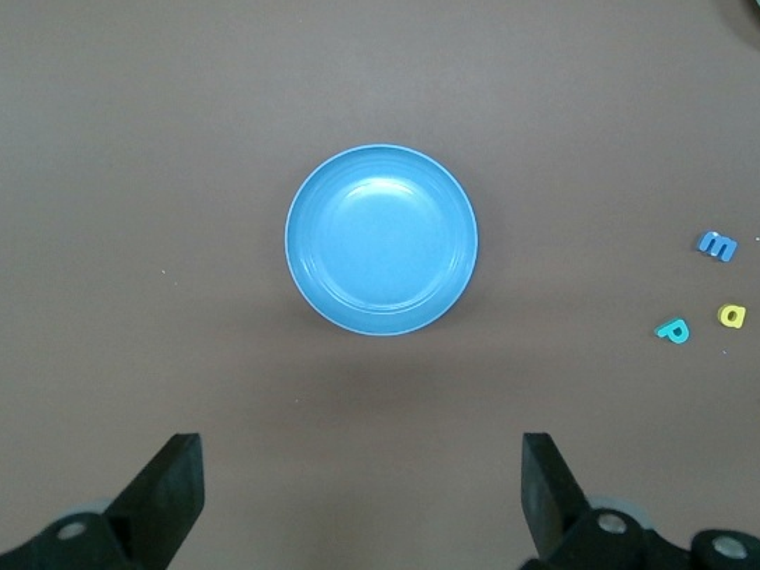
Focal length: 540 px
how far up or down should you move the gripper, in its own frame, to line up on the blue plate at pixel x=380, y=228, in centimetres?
You'd move 3.9 centimetres up.
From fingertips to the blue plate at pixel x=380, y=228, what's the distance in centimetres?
About 41.7 centimetres straight-line.
